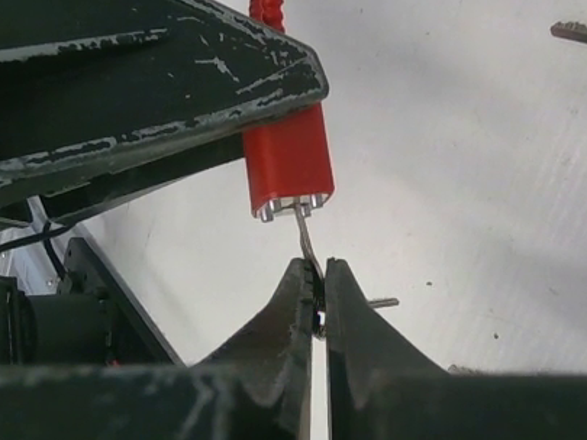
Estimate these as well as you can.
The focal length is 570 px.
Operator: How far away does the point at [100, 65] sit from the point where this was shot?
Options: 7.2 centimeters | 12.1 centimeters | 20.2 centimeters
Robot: 12.1 centimeters
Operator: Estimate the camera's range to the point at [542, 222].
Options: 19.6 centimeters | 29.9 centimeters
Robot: 19.6 centimeters
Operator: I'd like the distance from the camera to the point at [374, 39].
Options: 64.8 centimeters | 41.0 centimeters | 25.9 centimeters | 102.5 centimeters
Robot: 25.9 centimeters
